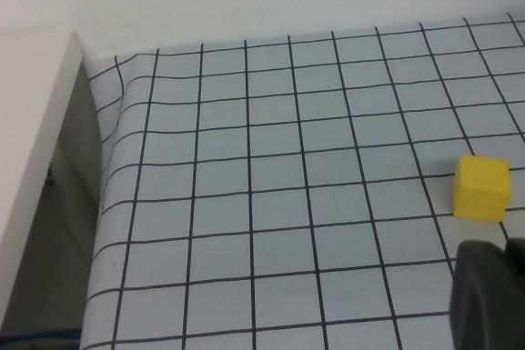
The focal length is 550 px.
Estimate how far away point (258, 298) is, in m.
0.417
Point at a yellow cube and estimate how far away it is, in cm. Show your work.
Location: (482, 177)
Edges: (479, 219), (485, 157)
Size in the image = √((485 − 479)² + (219 − 157)²) = 62 px
Physical size ≈ 5.1 cm
Depth = focal length × physical size / size in the image = 550 × 5.1 / 62 = 45.2 cm
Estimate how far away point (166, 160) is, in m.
0.529
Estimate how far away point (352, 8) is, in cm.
64.9
